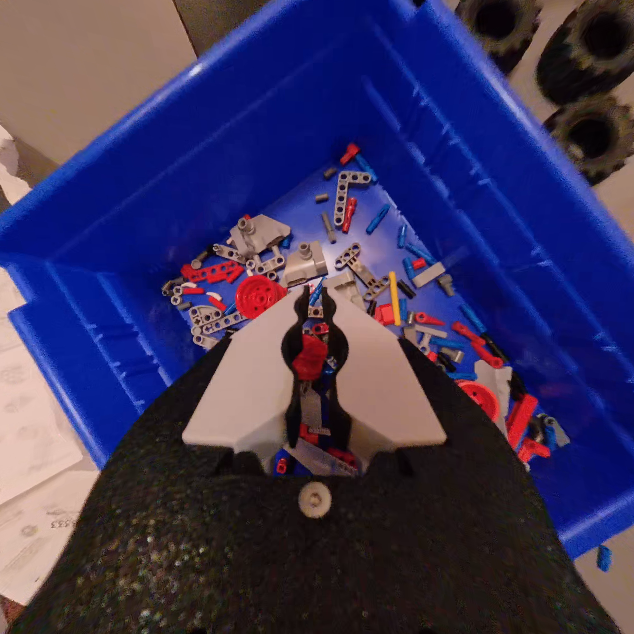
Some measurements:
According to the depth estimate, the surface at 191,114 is 12 cm from the camera.
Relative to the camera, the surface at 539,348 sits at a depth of 16 cm.
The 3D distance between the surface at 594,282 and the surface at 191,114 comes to 19 cm.
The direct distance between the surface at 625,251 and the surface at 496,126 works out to 7 cm.
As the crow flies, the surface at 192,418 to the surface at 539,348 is 18 cm.
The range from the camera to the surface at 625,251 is 9 cm.
